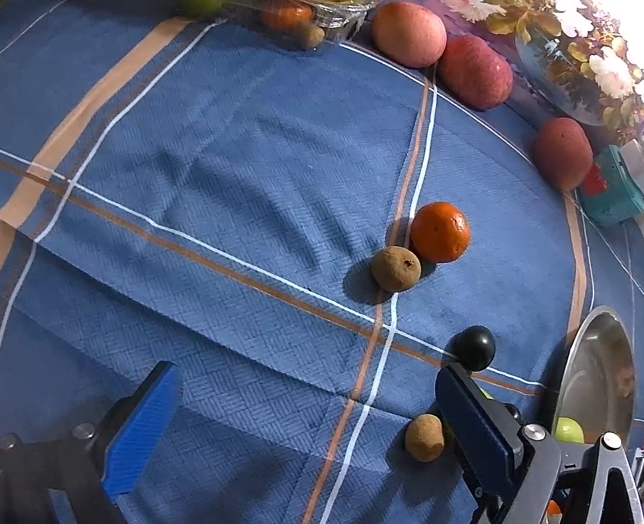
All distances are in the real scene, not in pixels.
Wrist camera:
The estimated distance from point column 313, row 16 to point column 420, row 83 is 11.3 centimetres.
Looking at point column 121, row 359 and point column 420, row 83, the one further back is point column 420, row 83.
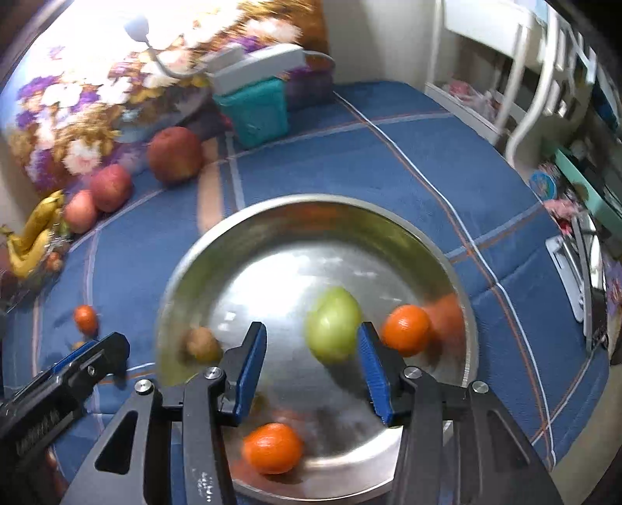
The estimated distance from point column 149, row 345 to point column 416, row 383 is 22.1 centimetres.
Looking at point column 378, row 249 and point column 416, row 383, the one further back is point column 378, row 249.
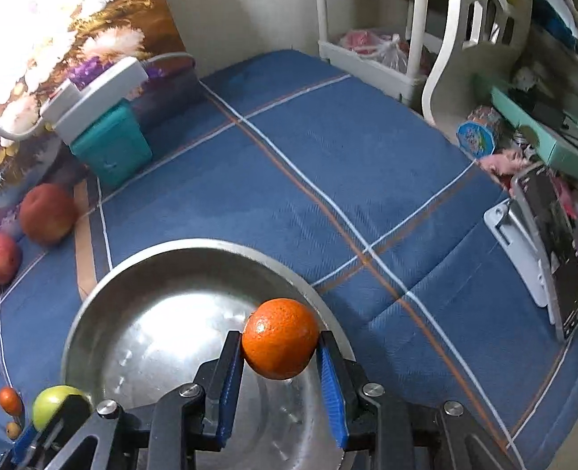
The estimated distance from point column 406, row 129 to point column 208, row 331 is 29.9 centimetres.
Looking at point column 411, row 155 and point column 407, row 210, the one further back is point column 411, row 155.
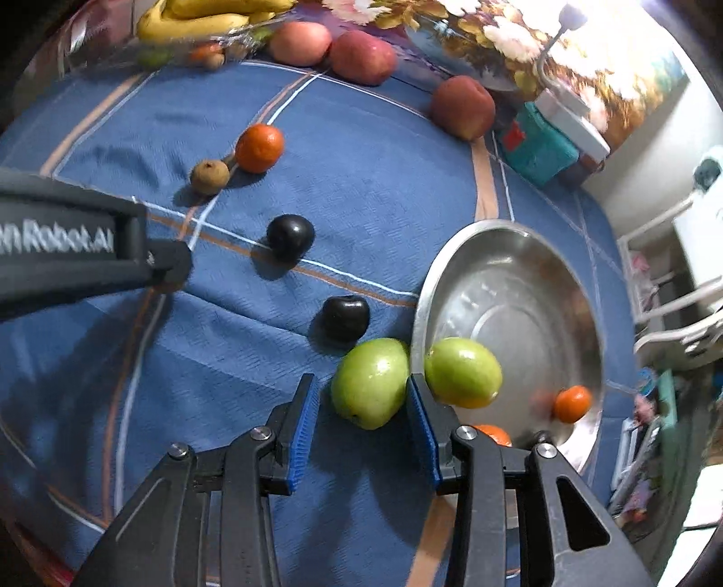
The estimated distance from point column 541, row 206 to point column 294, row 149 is 29.1 centimetres.
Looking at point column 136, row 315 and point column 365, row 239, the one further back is point column 365, row 239.
